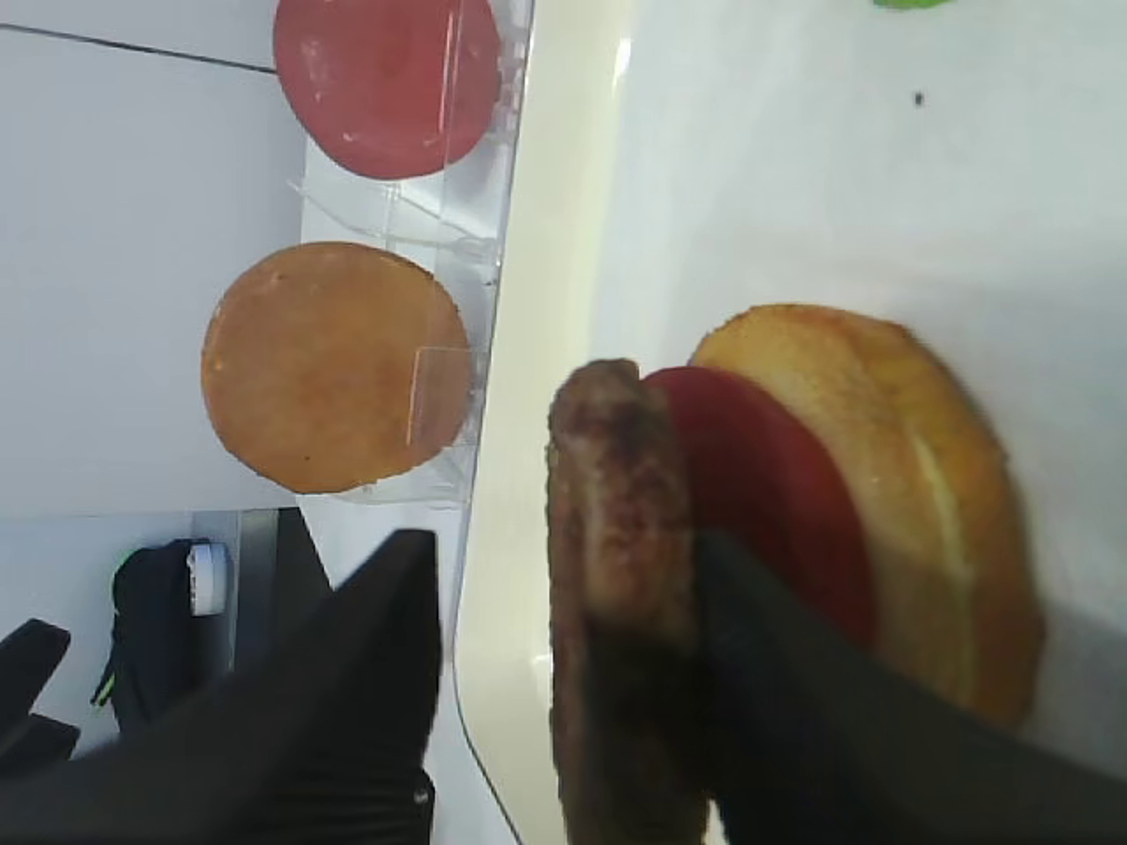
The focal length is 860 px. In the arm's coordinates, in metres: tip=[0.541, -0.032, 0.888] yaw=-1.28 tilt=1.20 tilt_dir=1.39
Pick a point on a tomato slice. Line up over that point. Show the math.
Tomato slice: at (756, 492)
Spot straight below the gripper: (777, 560)
Error right in the image ~ -0.003 m
Error up in the image ~ 0.010 m
Image right, in the arm's axes = (cos(yaw), sin(yaw)) = (cos(-1.28), sin(-1.28)) = (0.287, -0.958)
Image up, in the arm's axes = (-sin(yaw), cos(yaw)) = (0.958, 0.287)
Move = error right * image right + error up * image up = -0.003 * (0.287, -0.958) + 0.010 * (0.958, 0.287) = (0.009, 0.006) m
Target = tip + move = (0.541, -0.032) + (0.009, 0.006) = (0.550, -0.026) m
Length of the move = sqrt(0.009**2 + 0.006**2) = 0.011 m
Already lined up (within 0.02 m)? 0.011 < 0.02, so yes
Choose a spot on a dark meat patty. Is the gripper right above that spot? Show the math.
Dark meat patty: at (615, 583)
Spot straight below the gripper: (777, 560)
Error right in the image ~ 0.016 m (as if seen from straight overhead; perspective puts the point's pixel left of the landing spot)
Error up in the image ~ 0.000 m
Image right, in the arm's axes = (cos(yaw), sin(yaw)) = (cos(-1.28), sin(-1.28)) = (0.287, -0.958)
Image up, in the arm's axes = (-sin(yaw), cos(yaw)) = (0.958, 0.287)
Move = error right * image right + error up * image up = 0.016 * (0.287, -0.958) + 0.000 * (0.958, 0.287) = (0.005, -0.015) m
Target = tip + move = (0.541, -0.032) + (0.005, -0.015) = (0.546, -0.047) m
Length of the move = sqrt(0.005**2 + (-0.015)**2) = 0.016 m
Lined up (within 0.02 m)? 0.016 < 0.02, so yes
